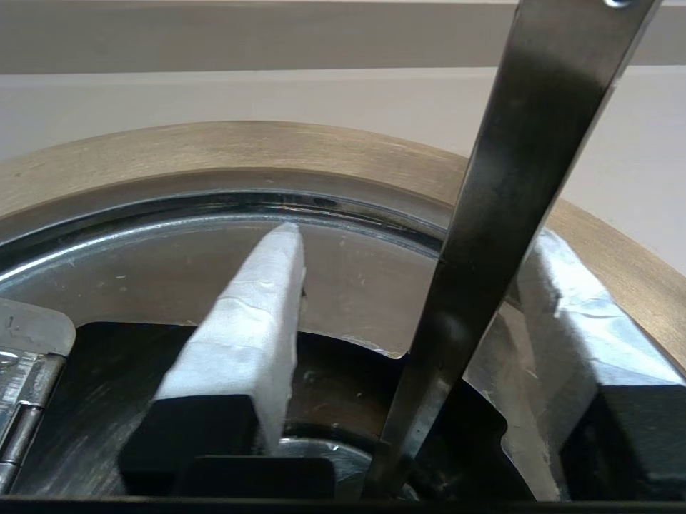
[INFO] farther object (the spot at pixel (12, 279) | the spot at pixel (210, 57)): spot at pixel (210, 57)
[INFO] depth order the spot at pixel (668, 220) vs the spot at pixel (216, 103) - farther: spot at pixel (216, 103)
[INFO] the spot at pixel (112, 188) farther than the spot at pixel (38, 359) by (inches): 1.4
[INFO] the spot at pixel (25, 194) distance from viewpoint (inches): 5.9
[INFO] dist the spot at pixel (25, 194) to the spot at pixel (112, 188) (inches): 1.0
